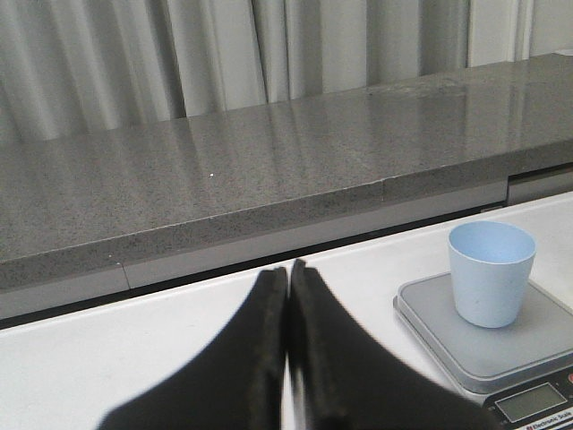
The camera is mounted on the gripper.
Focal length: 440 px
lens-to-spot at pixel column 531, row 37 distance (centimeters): 126.8
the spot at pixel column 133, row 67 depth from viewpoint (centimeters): 108.9
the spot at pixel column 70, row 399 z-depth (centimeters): 45.5
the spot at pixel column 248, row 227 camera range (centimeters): 60.1
